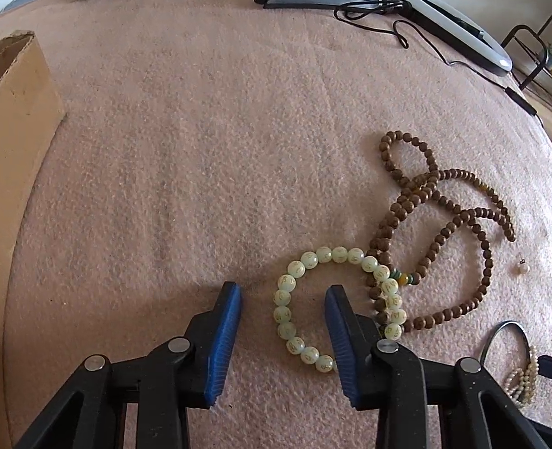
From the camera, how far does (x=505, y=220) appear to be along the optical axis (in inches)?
6.10

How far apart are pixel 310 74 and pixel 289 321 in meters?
0.166

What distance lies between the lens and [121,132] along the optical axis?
139mm

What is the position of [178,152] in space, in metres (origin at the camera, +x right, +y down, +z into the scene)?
(-0.051, -0.037, 0.140)

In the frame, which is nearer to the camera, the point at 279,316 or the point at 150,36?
the point at 279,316

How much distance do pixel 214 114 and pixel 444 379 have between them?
165 millimetres

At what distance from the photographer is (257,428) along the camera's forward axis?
97mm

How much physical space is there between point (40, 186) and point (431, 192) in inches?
8.65

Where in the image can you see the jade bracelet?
[283,313]

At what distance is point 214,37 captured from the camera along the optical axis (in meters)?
0.187

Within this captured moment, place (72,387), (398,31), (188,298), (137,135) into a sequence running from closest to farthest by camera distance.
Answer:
(72,387) < (188,298) < (137,135) < (398,31)

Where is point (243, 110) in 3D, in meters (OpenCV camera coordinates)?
(-0.019, -0.068, 0.159)

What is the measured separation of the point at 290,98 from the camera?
171mm

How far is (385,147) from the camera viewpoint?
6.43 inches

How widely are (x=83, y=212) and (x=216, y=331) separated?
0.300ft

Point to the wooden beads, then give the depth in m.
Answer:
(436, 223), 0.154 m

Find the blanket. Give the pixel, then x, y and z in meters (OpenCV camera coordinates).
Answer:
[168, 167], at (-0.054, -0.028, 0.136)

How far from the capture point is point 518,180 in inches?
7.73

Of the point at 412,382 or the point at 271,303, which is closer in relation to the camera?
the point at 412,382

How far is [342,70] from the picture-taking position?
196 millimetres
